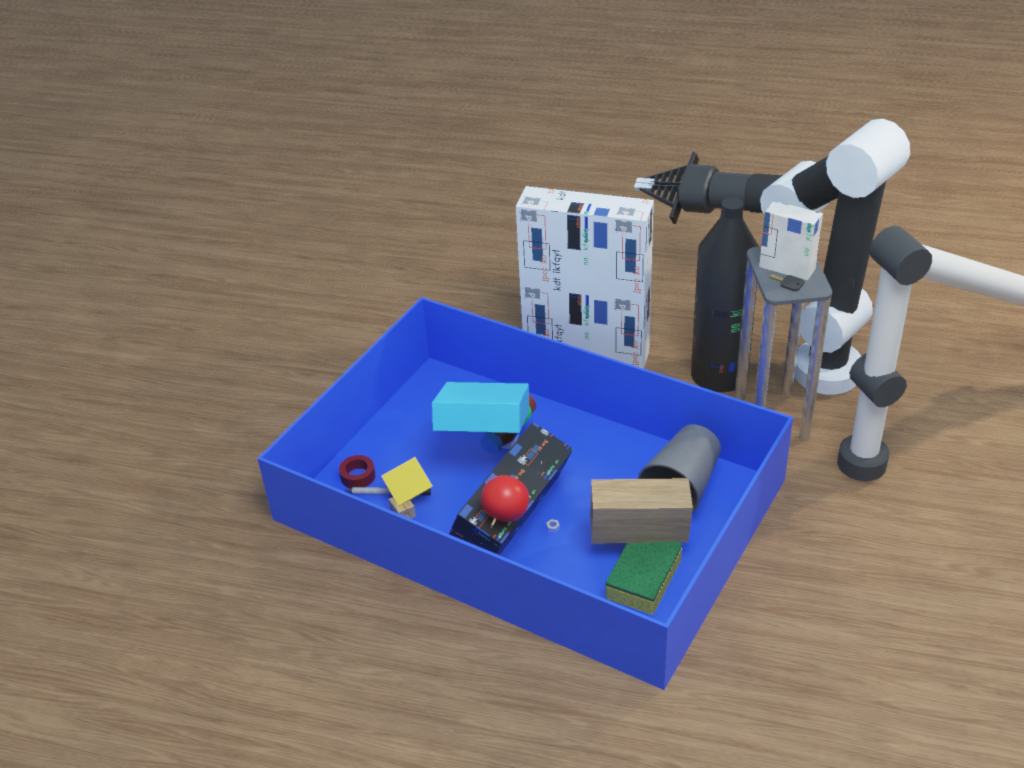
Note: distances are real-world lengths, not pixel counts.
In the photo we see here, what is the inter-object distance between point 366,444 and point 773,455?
1.959ft

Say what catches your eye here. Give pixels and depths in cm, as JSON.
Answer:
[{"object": "bottle", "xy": [720, 299], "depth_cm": 179.1}, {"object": "key", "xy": [789, 282], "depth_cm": 165.7}]

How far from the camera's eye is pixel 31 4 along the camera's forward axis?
10.274 ft

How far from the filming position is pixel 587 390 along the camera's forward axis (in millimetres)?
1852

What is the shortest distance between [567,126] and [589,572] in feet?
3.875

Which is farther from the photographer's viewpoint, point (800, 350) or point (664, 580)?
point (800, 350)

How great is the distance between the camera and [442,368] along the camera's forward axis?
197.5cm

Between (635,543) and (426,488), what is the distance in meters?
0.301

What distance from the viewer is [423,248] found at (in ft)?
7.332

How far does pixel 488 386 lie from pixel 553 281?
8.46 inches

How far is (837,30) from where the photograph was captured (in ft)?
9.200

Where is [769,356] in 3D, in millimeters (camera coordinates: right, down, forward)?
(351, -37, 1703)

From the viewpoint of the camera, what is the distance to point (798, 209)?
5.356ft

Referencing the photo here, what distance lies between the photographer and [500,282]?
7.040ft

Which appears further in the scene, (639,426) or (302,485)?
(639,426)

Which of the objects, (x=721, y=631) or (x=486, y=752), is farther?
(x=721, y=631)

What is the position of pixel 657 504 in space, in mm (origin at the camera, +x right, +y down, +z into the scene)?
(186, 154, 1595)

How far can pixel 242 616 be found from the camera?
162.1 centimetres
